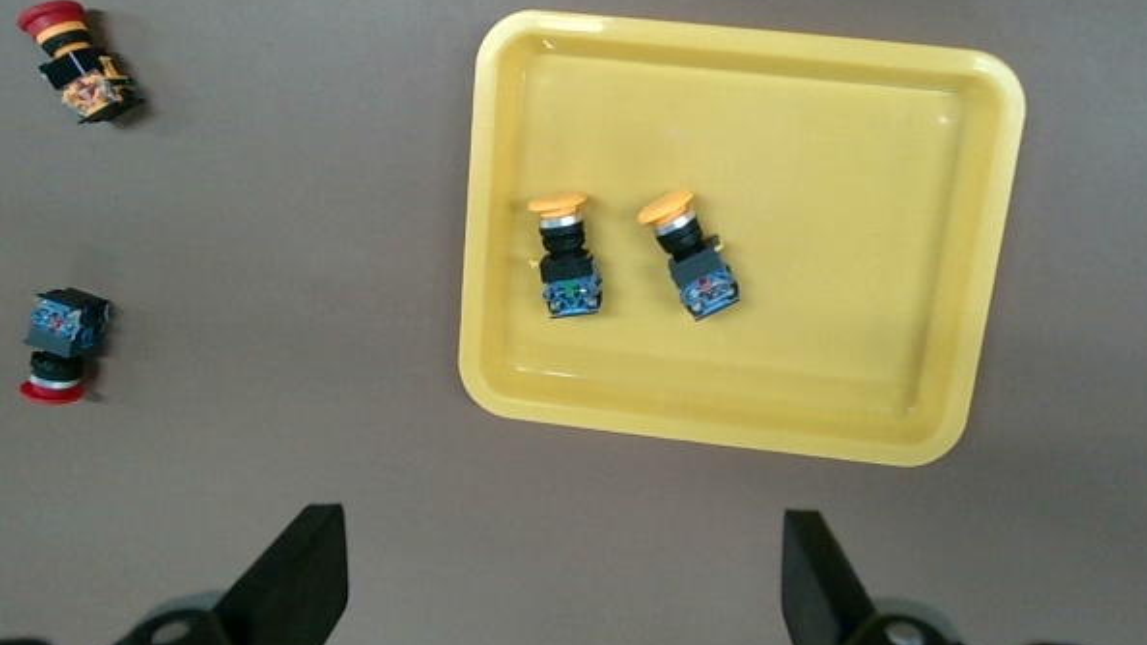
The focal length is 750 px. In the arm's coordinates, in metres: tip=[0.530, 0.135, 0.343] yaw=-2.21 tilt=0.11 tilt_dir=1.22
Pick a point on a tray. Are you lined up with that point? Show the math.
Tray: pixel (852, 176)
Going straight down, the gripper lands at: (653, 268)
Offset right in the picture ~ 0.129 m
Offset up in the picture ~ 0.061 m
Picture right, in the arm's axes = (cos(yaw), sin(yaw)) = (cos(-2.21), sin(-2.21)) = (-0.597, -0.803)
Picture up, in the arm's axes = (-sin(yaw), cos(yaw)) = (0.803, -0.597)
Move = offset right * picture right + offset up * picture up = 0.129 * (-0.597, -0.803) + 0.061 * (0.803, -0.597) = (-0.028, -0.140) m
Goal = tip + move = (0.530, 0.135) + (-0.028, -0.140) = (0.502, -0.005) m
Distance to move = sqrt((-0.028)**2 + (-0.140)**2) = 0.143 m
Lined up (within 0.02 m)? 0.143 >= 0.02, so no
